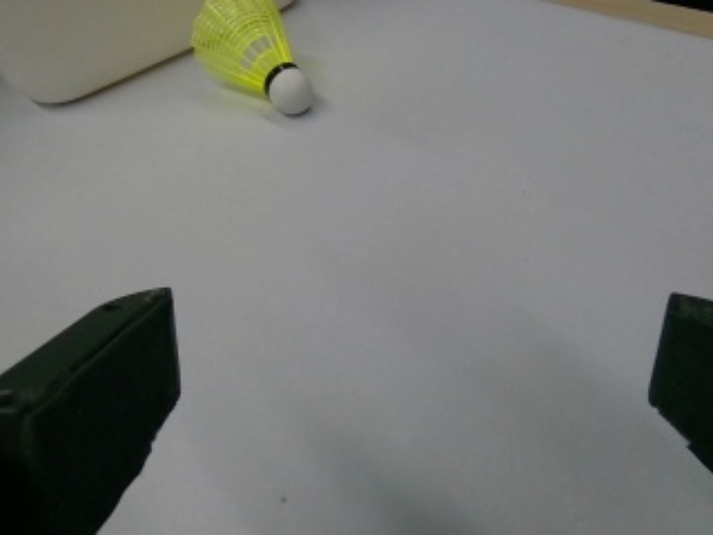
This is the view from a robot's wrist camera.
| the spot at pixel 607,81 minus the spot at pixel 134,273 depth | 2.4 inches |
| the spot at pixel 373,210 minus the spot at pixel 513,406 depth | 2.9 inches |
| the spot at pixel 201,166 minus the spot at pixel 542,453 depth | 5.0 inches |
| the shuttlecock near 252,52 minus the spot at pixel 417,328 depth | 4.2 inches |
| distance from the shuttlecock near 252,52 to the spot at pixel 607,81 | 8.5 inches |
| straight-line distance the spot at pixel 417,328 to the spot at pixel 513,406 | 1.8 inches |
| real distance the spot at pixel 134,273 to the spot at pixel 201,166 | 3.2 inches |
